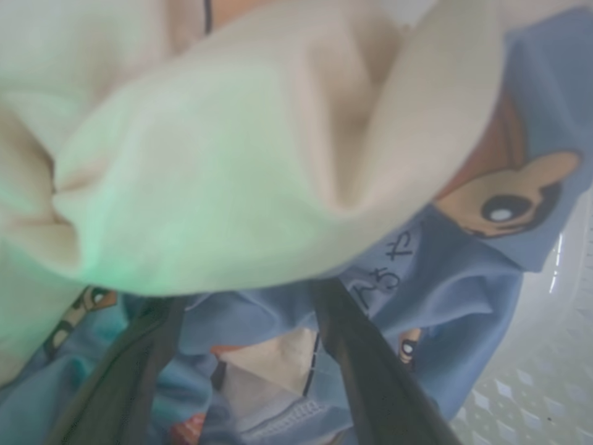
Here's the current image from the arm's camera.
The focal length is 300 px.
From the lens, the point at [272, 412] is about 4.9 inches away.
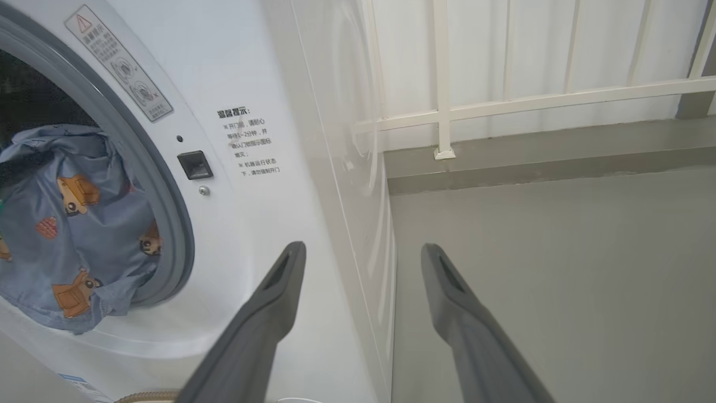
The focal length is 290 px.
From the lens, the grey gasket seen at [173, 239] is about 10.5 inches away.
